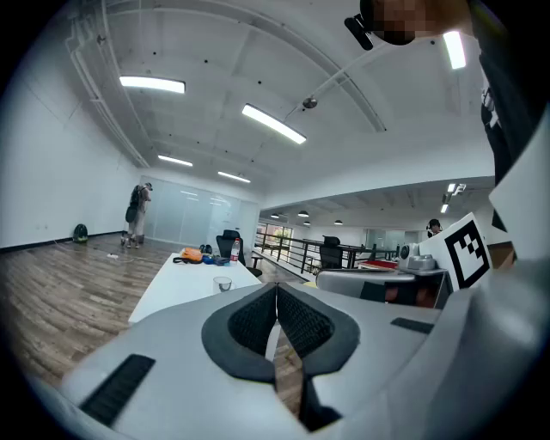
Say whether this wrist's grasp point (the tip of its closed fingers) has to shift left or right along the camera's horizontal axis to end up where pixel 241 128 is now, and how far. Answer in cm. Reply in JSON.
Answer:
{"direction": "left", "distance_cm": 91.9}

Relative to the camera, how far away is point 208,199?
16.242ft

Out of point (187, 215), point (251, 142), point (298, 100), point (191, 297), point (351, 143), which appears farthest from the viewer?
point (187, 215)

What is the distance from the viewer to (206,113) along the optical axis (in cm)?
247.7

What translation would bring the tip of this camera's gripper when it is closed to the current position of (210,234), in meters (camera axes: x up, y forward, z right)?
(-0.510, 4.775, -2.667)

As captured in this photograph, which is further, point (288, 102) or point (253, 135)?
point (253, 135)

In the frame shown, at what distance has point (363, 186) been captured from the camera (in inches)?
90.88

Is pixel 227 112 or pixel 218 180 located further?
pixel 218 180

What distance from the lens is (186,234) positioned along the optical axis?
4402mm

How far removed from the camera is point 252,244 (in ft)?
18.884

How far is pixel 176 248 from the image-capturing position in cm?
378.6

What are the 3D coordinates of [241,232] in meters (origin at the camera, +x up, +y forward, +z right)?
(-0.539, 5.570, -1.502)

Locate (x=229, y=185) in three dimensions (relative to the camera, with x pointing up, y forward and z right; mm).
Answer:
(1555, 5461, -2048)

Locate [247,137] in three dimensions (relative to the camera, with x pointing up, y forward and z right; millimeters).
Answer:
(2383, 3338, -839)

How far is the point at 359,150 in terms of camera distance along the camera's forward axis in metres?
2.349

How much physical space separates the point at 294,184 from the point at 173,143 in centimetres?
456.3

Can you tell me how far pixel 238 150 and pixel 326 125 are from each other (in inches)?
111.38

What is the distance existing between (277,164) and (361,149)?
284.0 centimetres

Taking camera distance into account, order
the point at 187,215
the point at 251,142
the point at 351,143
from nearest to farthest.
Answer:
1. the point at 351,143
2. the point at 251,142
3. the point at 187,215

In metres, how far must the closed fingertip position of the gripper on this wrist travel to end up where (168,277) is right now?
0.787

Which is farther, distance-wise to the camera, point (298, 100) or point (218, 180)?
point (218, 180)

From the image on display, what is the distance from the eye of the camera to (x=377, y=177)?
2.061 meters

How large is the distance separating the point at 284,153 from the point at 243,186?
271.3 cm

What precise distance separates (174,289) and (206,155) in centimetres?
520.4

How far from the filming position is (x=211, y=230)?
4926 mm

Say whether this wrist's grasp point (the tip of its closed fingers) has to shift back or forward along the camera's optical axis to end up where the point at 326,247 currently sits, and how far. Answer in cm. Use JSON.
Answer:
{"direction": "forward", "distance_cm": 177.4}

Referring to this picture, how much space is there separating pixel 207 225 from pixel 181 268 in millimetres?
4661
